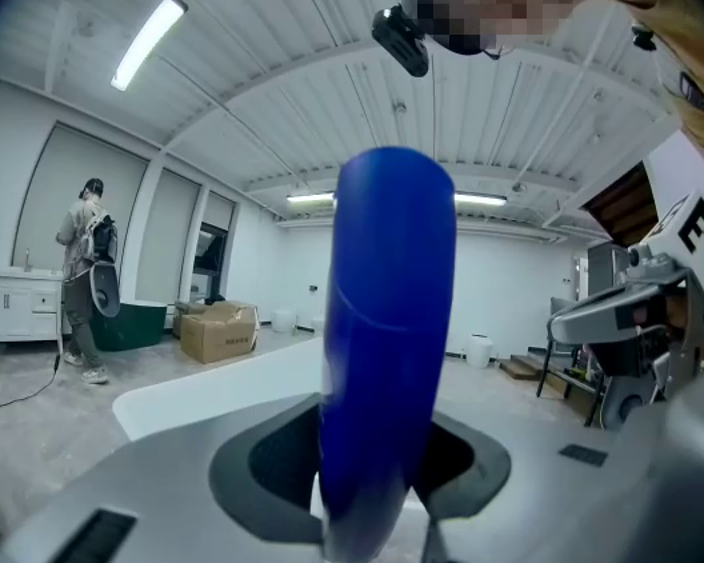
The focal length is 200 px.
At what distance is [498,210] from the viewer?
3212 mm

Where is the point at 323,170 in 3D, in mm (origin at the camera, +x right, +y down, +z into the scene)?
(-450, -1759, 2979)

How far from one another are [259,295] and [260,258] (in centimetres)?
84.1

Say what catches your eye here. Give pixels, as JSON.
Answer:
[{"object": "blue bottle", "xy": [384, 344]}]

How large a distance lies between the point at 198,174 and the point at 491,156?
4.40 metres

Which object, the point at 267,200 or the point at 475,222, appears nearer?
the point at 475,222

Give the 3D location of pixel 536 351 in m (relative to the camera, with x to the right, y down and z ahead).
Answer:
(3.610, 1.301, 2.953)

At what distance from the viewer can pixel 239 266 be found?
3791 millimetres

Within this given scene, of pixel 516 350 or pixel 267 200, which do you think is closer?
pixel 516 350

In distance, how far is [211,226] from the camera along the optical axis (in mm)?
3291

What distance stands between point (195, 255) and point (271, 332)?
6.796 feet

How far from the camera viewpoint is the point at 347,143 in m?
2.37

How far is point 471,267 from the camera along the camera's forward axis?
3.60 meters

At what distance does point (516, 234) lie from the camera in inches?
125.19

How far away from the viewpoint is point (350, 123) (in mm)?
2025

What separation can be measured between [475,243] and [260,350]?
14.004 feet

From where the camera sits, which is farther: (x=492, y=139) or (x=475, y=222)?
(x=475, y=222)

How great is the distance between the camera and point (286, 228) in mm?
4985
